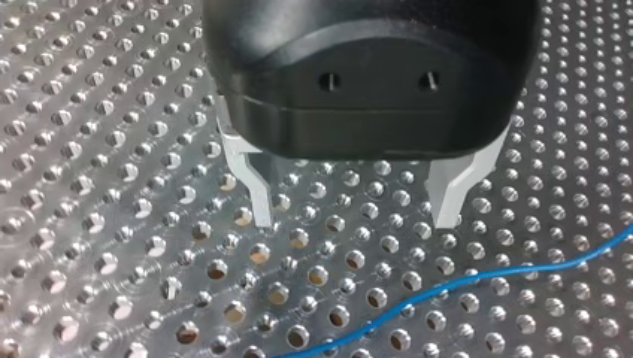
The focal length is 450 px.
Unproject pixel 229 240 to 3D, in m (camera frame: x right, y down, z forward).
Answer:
(-0.042, 0.022, 0.207)

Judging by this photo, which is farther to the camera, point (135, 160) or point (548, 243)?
point (548, 243)

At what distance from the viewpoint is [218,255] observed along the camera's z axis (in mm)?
201

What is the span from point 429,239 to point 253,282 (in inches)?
3.53

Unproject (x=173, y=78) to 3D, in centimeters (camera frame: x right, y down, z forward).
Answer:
(-8.0, -6.2, 24.6)

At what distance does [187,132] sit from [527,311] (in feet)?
0.618

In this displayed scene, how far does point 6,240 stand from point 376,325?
0.521 feet

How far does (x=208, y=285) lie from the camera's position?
0.636 ft

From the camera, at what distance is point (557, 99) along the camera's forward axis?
0.979 feet

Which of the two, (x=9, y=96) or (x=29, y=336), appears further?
(x=9, y=96)

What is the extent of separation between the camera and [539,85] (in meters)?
0.308

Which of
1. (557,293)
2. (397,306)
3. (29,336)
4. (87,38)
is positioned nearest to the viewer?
(29,336)

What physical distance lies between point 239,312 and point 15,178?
0.380 feet

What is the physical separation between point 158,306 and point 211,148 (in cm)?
8.3

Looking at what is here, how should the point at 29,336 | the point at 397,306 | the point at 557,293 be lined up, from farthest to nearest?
the point at 557,293 → the point at 397,306 → the point at 29,336

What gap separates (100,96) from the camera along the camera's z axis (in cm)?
23.1

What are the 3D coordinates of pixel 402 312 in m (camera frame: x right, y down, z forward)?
(0.036, 0.054, 0.205)

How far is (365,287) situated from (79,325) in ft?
0.386

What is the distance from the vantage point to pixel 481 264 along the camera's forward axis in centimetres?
22.5

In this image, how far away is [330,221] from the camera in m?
0.223

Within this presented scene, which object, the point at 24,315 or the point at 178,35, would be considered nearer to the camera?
the point at 24,315

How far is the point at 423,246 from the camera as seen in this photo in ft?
0.734

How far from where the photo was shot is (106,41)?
249 mm
